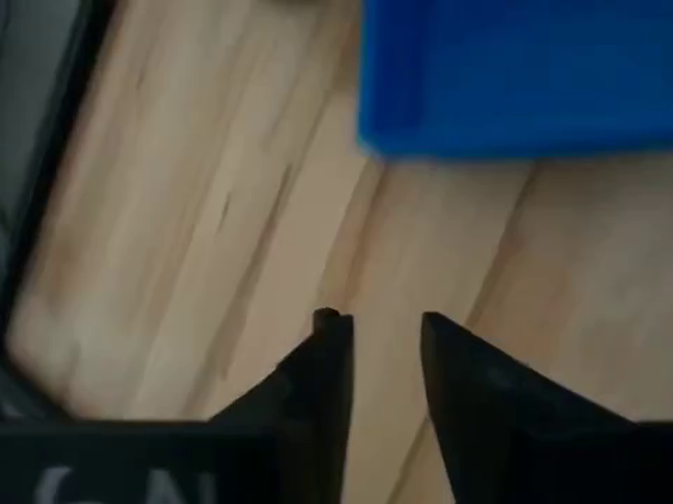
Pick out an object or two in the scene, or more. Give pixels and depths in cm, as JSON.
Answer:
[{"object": "blue basket", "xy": [558, 70], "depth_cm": 23.0}]

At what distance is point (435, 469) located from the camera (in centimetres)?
24.9

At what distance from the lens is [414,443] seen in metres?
0.26

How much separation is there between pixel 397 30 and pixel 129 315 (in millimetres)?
286

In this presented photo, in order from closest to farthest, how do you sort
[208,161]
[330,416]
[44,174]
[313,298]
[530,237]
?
[330,416] < [530,237] < [313,298] < [208,161] < [44,174]

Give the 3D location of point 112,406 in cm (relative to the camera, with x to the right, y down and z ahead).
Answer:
(-17.6, 12.2, 35.9)

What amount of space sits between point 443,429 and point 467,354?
0.059 ft

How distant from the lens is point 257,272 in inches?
12.33

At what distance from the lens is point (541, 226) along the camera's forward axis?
237 millimetres

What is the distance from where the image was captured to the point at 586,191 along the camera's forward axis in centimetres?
22.9

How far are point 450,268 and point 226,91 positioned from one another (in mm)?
214

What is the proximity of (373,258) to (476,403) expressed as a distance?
20.5 cm

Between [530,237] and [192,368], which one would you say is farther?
[192,368]

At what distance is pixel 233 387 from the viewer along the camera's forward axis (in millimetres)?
312

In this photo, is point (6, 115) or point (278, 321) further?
point (6, 115)

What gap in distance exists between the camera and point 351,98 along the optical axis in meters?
0.29

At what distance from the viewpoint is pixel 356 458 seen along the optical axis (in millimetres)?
269

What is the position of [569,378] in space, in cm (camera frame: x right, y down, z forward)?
(11.8, 6.4, 22.4)
